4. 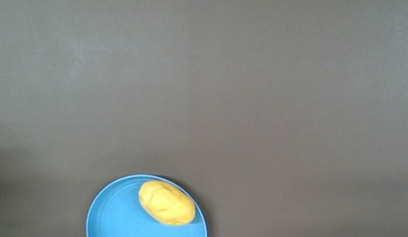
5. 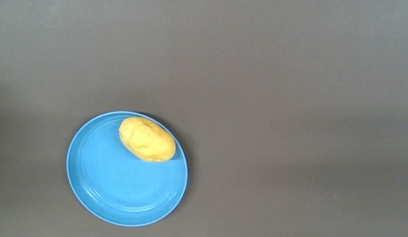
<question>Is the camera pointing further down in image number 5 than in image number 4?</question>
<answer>Yes.</answer>
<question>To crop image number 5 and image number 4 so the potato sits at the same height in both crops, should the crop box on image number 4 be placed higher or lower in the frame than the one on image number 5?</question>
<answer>Lower.</answer>
